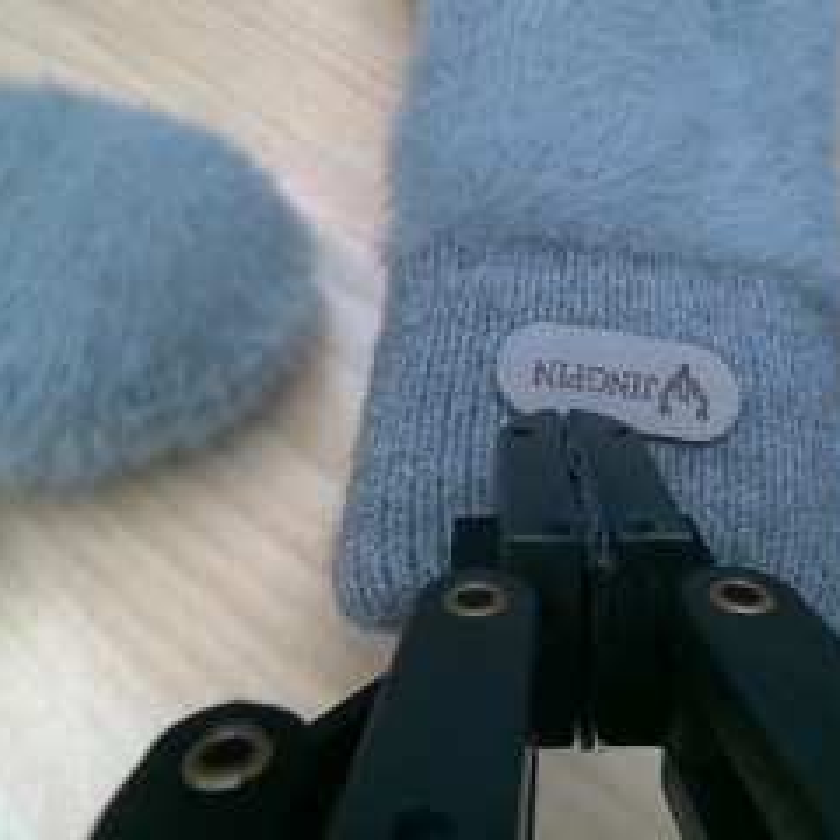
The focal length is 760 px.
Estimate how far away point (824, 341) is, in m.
0.13
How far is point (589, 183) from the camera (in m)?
0.15
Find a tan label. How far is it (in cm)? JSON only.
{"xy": [617, 383], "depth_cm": 11.7}
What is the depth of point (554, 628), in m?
0.08
